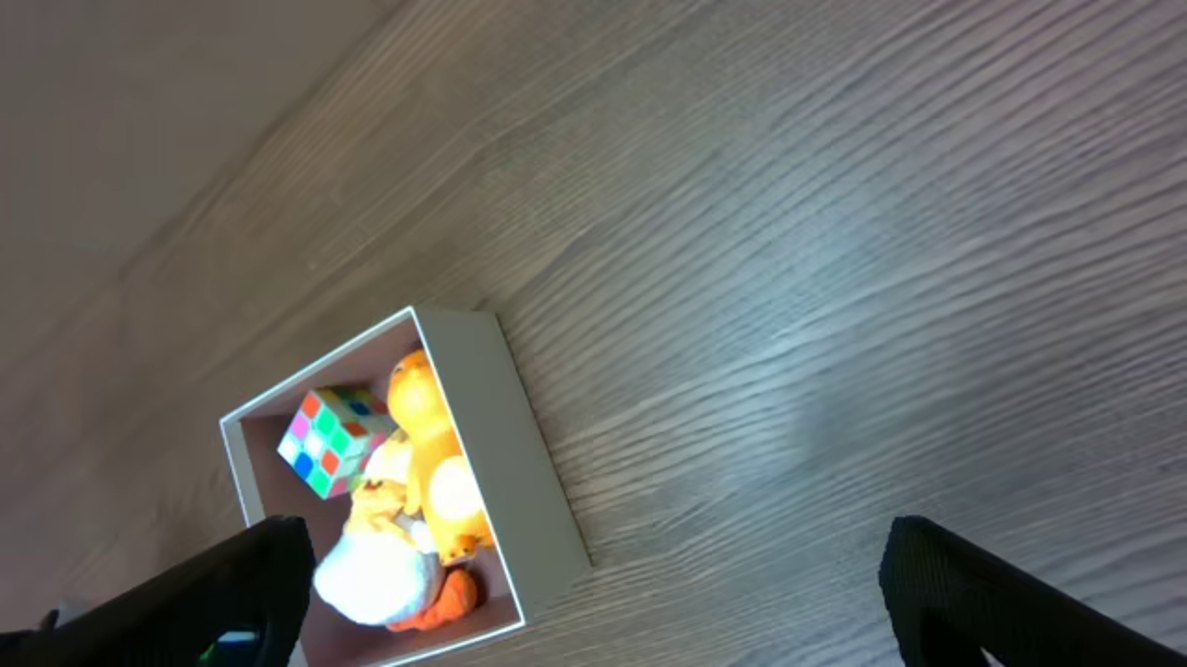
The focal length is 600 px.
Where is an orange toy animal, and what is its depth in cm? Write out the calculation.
Position in the image: (442, 484)
Opposite edges: (393, 372), (465, 559)
Size in pixels = √((465 - 393)² + (559 - 372)²) = 200 px
Physical size ≈ 12.8 cm
Distance from the camera = focal length × physical size / size in pixels = 600 × 12.8 / 200 = 38.4 cm
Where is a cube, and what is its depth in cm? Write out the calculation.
Position in the image: (344, 425)
Opposite edges: (300, 477), (366, 390)
Size in pixels = √((366 - 300)² + (477 - 390)²) = 109 px
Physical size ≈ 7.7 cm
Distance from the camera = focal length × physical size / size in pixels = 600 × 7.7 / 109 = 42.4 cm
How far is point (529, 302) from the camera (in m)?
0.43
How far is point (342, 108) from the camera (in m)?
0.51
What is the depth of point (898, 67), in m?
0.34
